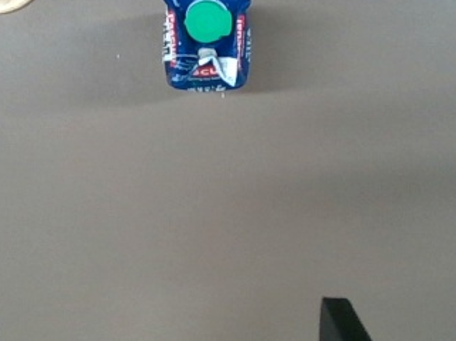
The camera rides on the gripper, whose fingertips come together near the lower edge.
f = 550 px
Operator: how far should the hand go to the side and up or down to be in front of the round green cap at <208, 17>
[a] 0.022 m to the left / 0.119 m up
[b] 0.022 m to the right / 0.119 m down
[c] 0.022 m to the left / 0.119 m down
[d] 0.022 m to the right / 0.119 m up
Robot: [d]
Operator: What advance is still needed to bring the fingertips level with the round green cap at <208, 17>?
[a] 0.439 m
[b] 0.157 m
[c] 0.262 m
Robot: [c]
